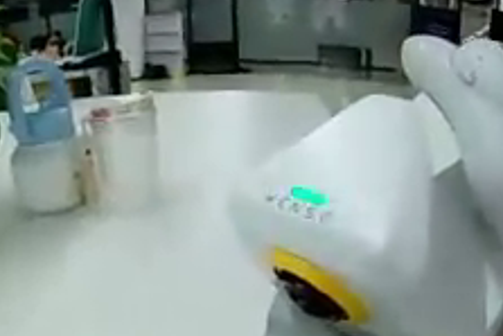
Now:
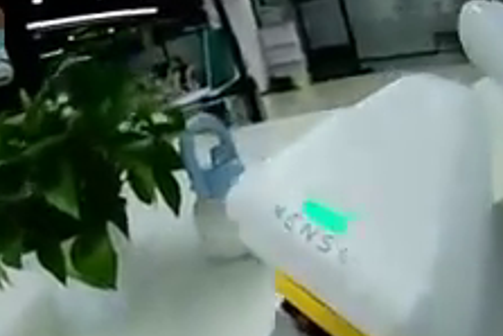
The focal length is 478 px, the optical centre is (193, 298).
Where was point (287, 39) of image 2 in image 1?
[171, 28]
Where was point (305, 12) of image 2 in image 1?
[195, 5]
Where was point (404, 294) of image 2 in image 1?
moved
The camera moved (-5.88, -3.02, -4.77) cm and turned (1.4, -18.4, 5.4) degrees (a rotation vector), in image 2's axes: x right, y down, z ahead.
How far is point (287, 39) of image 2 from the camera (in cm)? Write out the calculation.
Match in image 1: (171, 28)
Lens distortion: too large to triangulate
Depth by eye: about 532.2 cm
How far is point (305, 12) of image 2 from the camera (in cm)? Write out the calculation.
Match in image 1: (195, 5)
Lens distortion: too large to triangulate
Depth by eye: about 509.1 cm
